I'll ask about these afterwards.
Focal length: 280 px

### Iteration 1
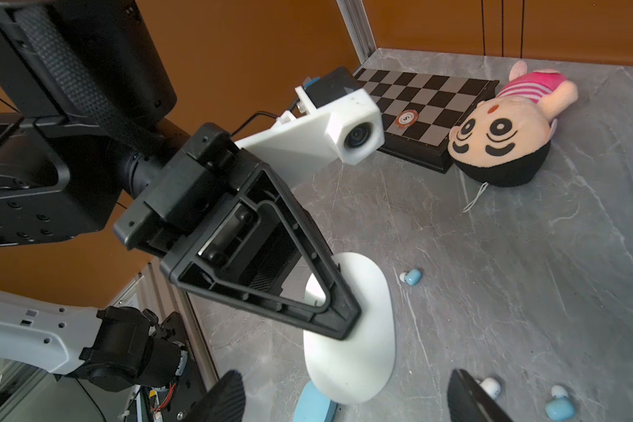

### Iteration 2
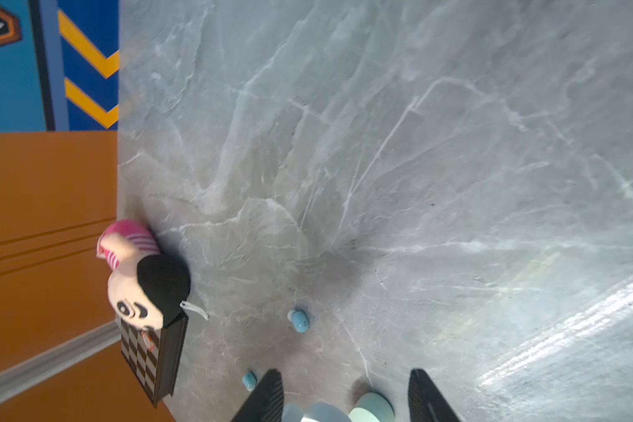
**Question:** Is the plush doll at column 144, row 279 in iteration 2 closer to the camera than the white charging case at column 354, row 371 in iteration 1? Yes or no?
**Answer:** No

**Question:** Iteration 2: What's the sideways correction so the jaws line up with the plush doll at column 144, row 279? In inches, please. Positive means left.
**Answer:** 10.6

